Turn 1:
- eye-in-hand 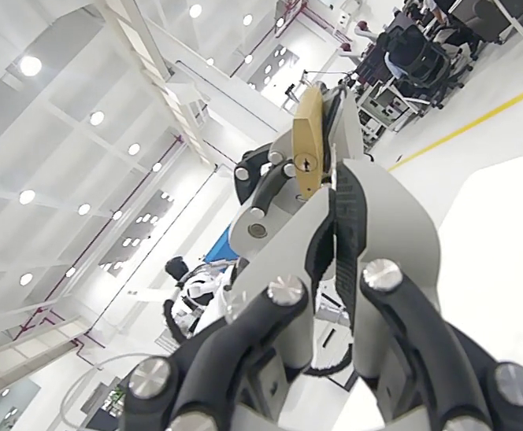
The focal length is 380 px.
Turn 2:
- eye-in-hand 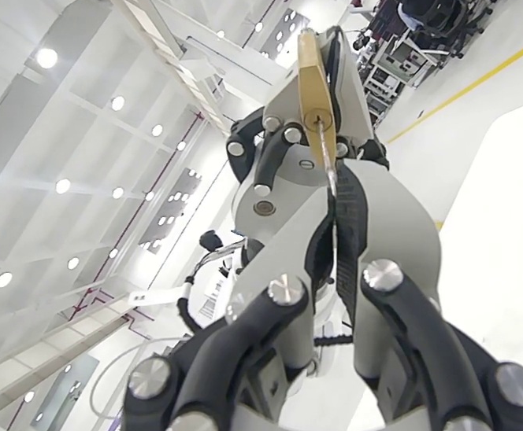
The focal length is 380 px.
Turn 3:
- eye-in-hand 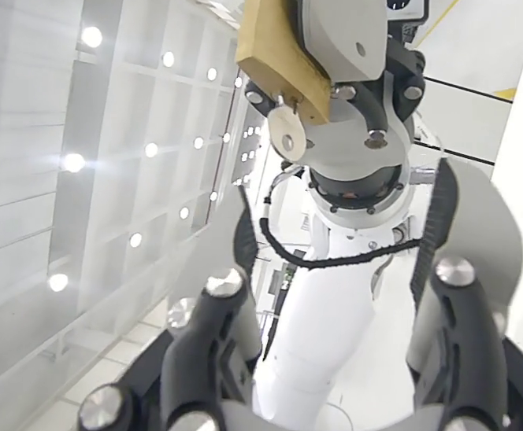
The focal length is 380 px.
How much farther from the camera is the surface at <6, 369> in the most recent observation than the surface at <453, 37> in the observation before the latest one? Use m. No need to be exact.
0.7 meters
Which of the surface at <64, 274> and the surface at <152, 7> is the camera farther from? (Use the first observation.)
The surface at <64, 274>
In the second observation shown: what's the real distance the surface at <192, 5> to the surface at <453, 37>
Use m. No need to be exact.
About 3.3 meters
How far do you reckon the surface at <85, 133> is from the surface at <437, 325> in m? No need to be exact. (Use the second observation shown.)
About 5.1 meters
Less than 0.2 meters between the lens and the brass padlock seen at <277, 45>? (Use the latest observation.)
Yes
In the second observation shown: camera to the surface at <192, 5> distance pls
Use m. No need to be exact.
About 4.8 meters
